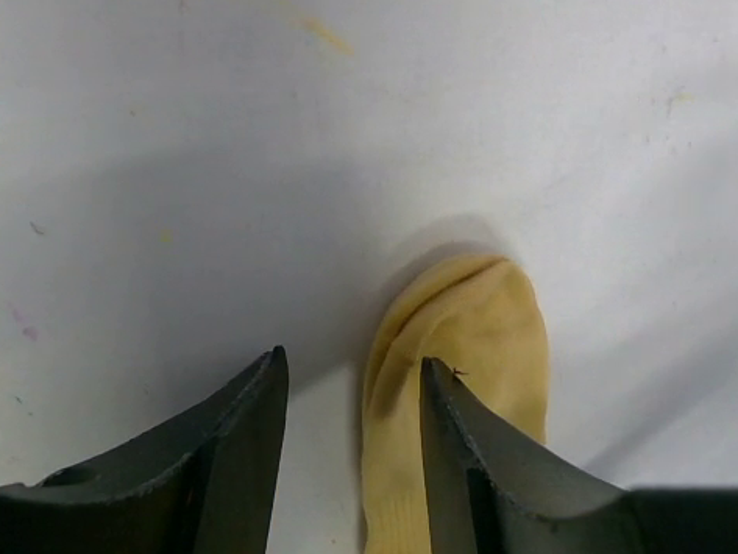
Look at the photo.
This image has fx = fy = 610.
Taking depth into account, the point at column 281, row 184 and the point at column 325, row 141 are 14 mm apart.
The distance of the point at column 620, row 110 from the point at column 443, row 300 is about 90 mm.
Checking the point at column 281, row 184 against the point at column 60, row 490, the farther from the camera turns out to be the point at column 281, row 184.
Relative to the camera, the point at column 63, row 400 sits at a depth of 127 mm.
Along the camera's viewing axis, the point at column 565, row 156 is 189 mm out.
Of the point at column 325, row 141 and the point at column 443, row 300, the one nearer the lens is the point at column 325, row 141.
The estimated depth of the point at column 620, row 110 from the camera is 197 mm.
